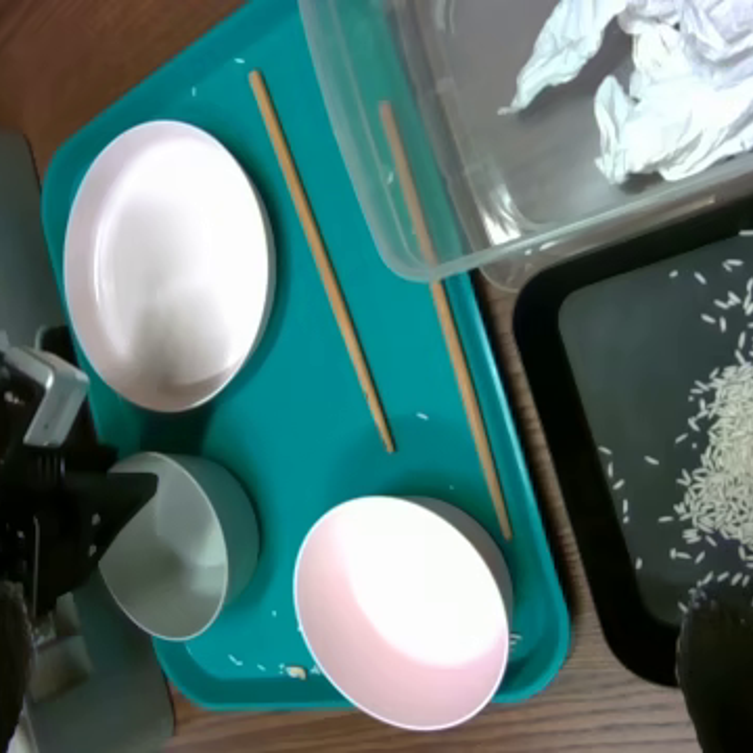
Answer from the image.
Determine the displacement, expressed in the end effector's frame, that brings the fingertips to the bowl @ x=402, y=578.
Right: 2.6 centimeters; down: 18.9 centimeters; forward: 22.4 centimeters.
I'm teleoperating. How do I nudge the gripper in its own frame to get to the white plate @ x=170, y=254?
Left: 12.4 centimeters; down: 4.5 centimeters; forward: 37.3 centimeters.
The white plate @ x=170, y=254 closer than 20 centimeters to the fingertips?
No.
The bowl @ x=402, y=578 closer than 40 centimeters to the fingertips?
Yes.
